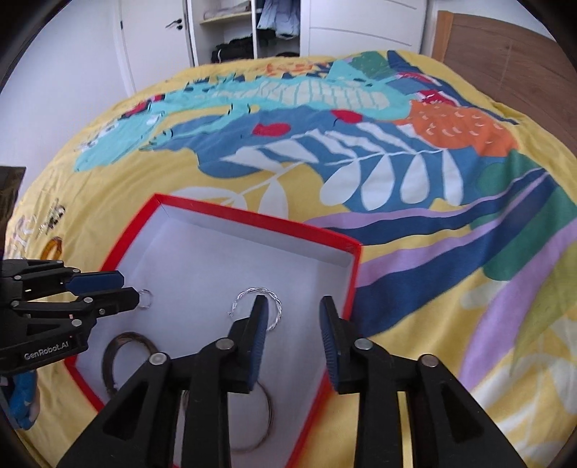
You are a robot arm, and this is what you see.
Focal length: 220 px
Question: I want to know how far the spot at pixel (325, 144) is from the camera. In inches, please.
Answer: 10.9 in

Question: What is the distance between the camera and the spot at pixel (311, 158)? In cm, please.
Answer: 25.4 cm

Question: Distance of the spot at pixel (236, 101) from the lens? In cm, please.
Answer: 40.3 cm

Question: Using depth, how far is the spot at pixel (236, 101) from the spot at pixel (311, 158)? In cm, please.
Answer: 29.7 cm

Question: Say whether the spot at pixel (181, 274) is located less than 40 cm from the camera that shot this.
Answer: yep

